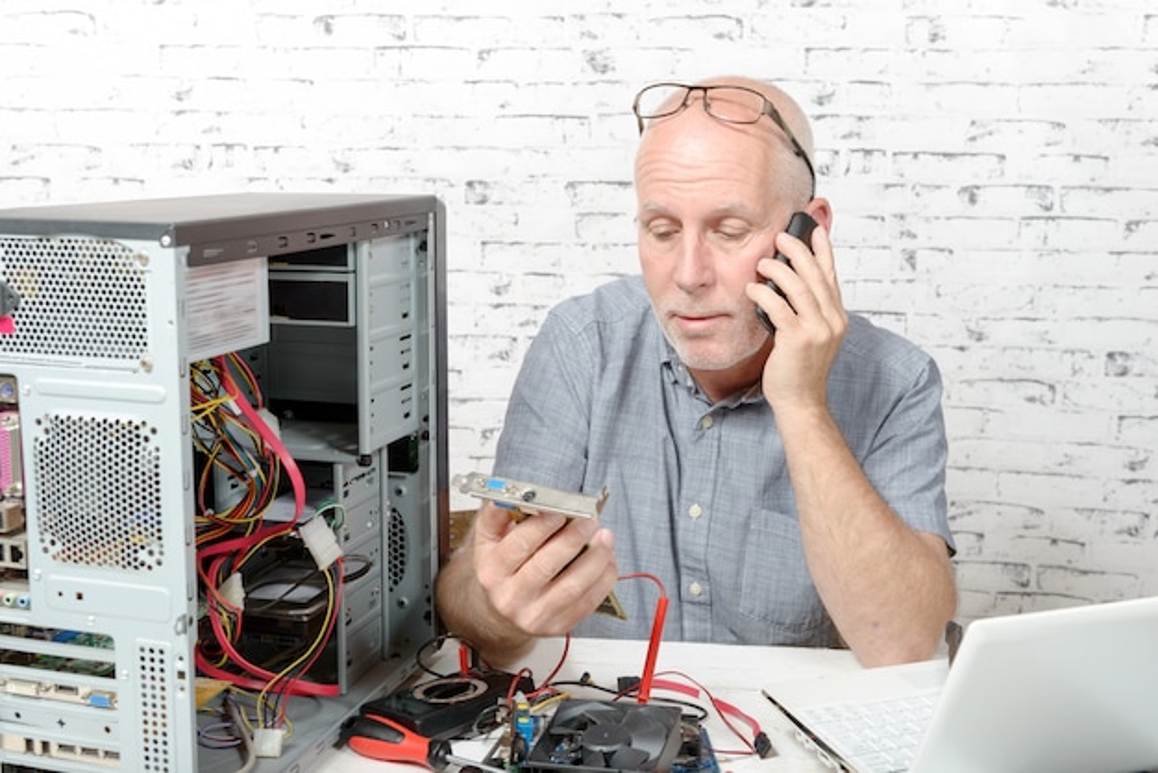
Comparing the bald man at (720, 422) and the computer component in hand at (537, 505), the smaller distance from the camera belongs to the computer component in hand.
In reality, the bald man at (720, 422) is 0.49 m wide.
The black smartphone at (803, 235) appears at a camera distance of 1.67 m.
